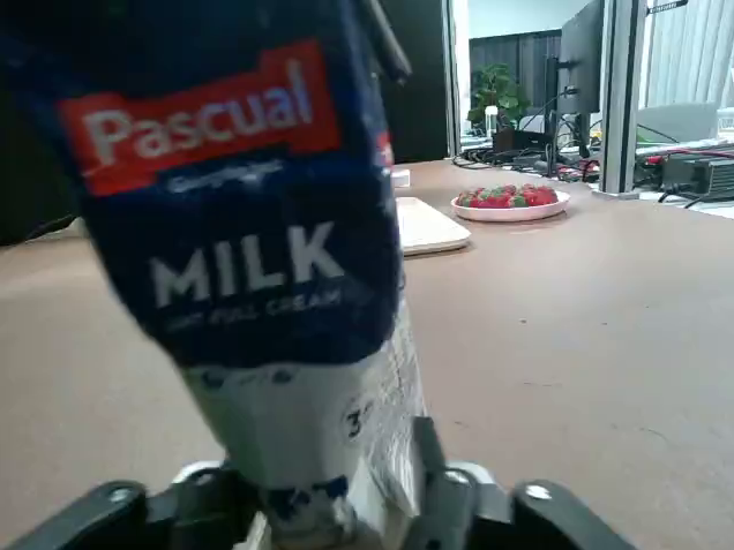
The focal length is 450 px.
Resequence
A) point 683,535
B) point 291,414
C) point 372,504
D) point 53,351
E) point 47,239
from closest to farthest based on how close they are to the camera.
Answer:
point 291,414 → point 372,504 → point 683,535 → point 53,351 → point 47,239

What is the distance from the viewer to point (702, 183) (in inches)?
26.73

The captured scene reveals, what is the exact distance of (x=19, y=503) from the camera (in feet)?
0.688

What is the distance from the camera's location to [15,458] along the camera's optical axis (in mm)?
243

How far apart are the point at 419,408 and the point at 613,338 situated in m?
0.198

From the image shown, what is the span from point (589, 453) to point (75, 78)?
227mm

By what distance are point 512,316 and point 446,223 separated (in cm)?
29.5

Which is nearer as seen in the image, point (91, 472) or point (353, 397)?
point (353, 397)

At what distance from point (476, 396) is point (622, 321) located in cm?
14.5

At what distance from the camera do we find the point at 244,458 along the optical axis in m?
0.095

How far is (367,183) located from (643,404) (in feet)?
0.752

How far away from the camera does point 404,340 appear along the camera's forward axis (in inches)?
5.81

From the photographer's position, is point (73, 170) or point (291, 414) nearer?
point (73, 170)

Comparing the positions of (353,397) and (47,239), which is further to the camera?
(47,239)

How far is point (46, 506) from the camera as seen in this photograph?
0.205m

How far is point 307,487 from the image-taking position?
99mm

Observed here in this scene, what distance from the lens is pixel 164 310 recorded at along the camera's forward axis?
0.073m

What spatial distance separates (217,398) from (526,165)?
132.9cm

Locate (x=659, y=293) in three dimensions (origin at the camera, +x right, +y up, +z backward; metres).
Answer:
(0.238, -0.015, -0.359)

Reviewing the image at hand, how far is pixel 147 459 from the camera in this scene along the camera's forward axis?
0.230m

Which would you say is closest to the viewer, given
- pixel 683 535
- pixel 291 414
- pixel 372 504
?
pixel 291 414

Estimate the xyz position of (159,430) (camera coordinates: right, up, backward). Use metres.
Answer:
(-0.118, -0.089, -0.254)

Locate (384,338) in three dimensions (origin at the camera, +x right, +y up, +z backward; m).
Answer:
(0.004, -0.013, -0.088)
